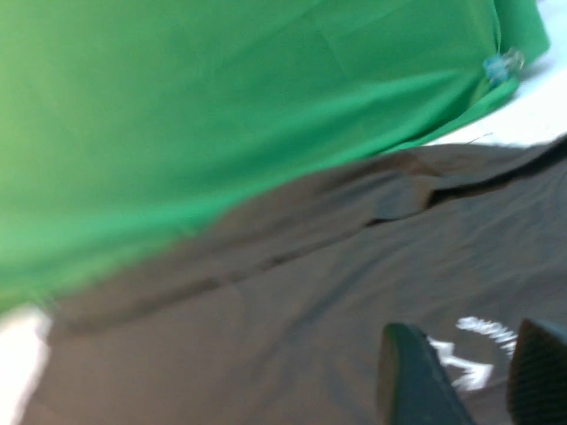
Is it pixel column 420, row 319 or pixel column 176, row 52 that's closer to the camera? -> That would be pixel column 420, row 319.
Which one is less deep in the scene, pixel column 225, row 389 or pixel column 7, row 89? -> Closer: pixel column 225, row 389
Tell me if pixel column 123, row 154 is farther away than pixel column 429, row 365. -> yes
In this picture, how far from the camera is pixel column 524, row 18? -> Somewhere near 24.0 in.
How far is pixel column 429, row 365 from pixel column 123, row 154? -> Best guess: 24.5 in.
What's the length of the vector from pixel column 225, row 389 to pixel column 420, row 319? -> That's roughly 6.4 in.
